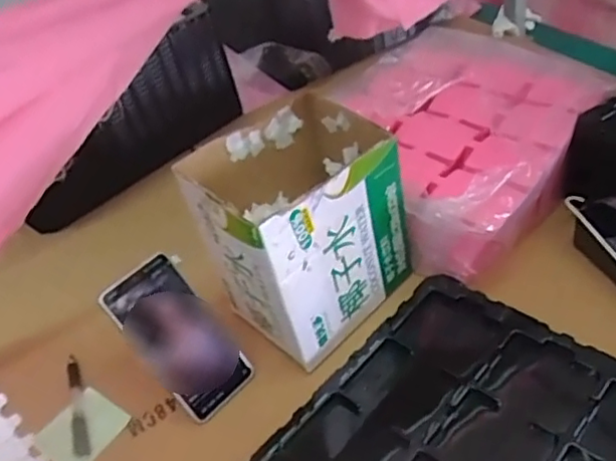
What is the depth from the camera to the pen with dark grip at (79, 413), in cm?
69.4
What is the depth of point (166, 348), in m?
0.650
